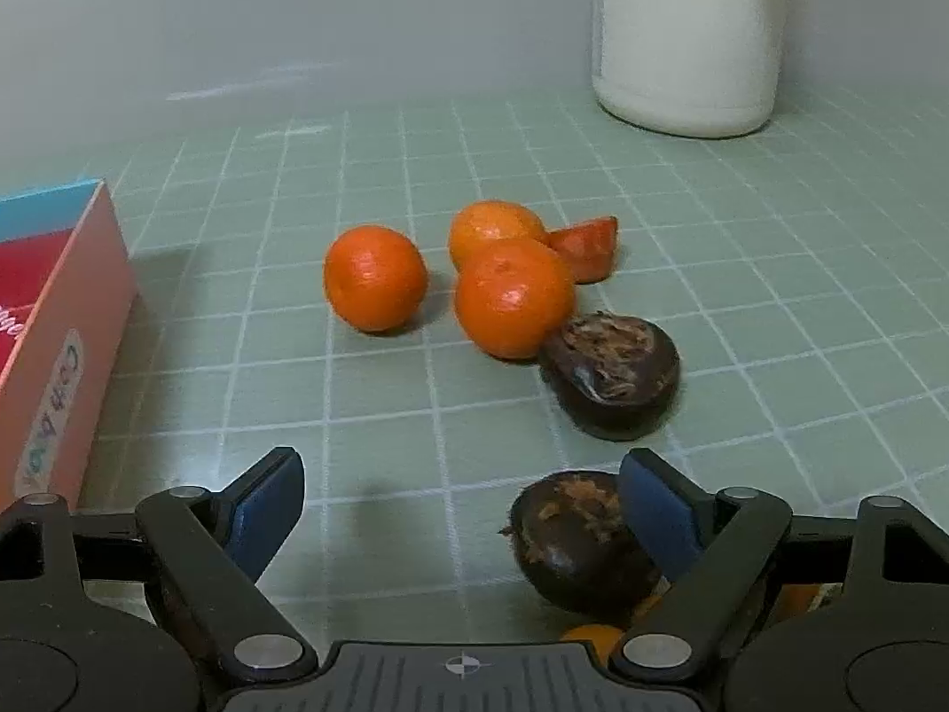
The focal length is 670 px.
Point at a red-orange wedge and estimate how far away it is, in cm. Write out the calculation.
Position in the image: (589, 247)
Edges: (580, 223), (597, 282)
Size in the image = √((597 − 580)² + (282 − 223)²) = 61 px
Physical size ≈ 2.6 cm
Distance = focal length × physical size ÷ size in the image = 670 × 2.6 ÷ 61 = 28.6 cm
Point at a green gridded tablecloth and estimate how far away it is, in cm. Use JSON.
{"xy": [819, 309], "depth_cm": 25.1}
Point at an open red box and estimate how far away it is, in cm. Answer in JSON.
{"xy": [48, 309], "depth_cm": 18.3}
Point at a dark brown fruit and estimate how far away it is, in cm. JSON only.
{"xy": [576, 544], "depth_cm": 14.3}
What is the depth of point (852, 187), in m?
0.34
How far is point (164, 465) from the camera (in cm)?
20.1
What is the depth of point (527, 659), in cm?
6.1
